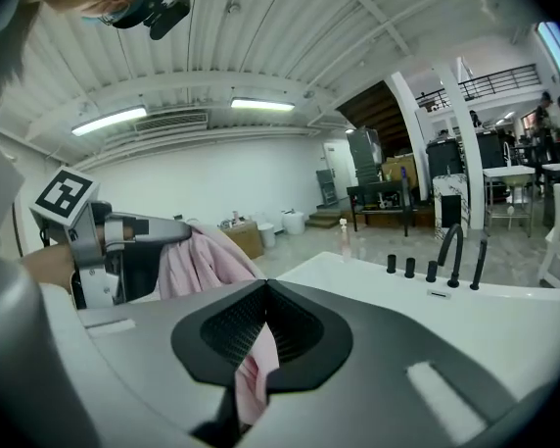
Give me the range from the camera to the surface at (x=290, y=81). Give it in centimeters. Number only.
181.3
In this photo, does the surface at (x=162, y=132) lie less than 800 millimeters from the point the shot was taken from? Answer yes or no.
no
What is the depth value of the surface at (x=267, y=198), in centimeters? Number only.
353.9
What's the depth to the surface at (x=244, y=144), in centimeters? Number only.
312.6
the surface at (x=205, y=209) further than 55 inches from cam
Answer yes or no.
yes
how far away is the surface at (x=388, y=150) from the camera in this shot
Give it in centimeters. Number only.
331.3
